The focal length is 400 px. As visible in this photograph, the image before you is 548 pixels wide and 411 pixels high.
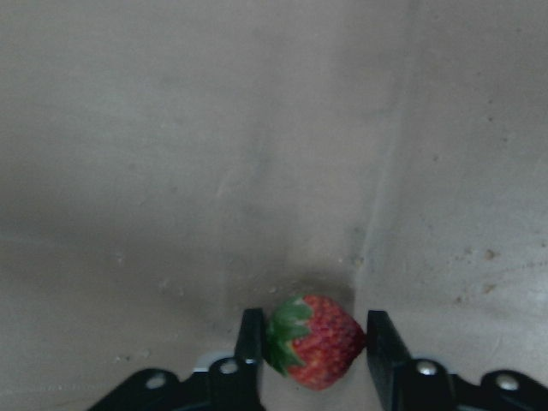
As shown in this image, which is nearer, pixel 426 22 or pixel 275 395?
pixel 426 22

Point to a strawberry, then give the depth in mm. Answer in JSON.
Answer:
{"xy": [315, 342], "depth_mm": 134}

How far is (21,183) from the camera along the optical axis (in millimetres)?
136

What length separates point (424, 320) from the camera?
161 millimetres

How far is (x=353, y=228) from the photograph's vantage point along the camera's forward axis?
0.15 m

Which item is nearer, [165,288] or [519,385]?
[519,385]

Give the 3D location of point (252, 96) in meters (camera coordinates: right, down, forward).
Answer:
(-0.010, -0.037, 0.136)

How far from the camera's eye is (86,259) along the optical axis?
144 millimetres

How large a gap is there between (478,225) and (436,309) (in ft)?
0.12

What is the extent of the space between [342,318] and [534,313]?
0.286 ft

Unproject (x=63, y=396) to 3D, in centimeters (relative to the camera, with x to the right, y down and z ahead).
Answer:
(-8.5, 7.4, 15.5)

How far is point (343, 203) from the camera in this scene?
147mm

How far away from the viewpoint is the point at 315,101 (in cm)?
13.8

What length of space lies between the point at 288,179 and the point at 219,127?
0.098 feet

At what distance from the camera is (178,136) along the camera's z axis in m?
0.14

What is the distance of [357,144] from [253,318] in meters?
0.07

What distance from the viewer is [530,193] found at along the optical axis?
0.15 m

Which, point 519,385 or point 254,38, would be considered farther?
point 254,38
